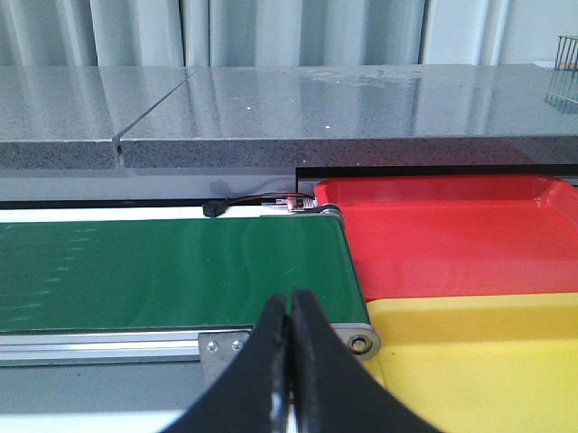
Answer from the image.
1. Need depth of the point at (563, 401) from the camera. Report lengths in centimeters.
30.7 cm
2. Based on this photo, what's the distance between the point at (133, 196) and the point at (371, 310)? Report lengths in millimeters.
382 mm
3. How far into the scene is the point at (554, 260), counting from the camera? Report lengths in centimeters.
46.7 cm
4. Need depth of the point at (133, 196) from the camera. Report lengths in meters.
0.602 m
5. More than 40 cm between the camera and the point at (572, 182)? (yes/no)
Yes
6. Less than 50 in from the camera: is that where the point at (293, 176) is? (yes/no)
Yes
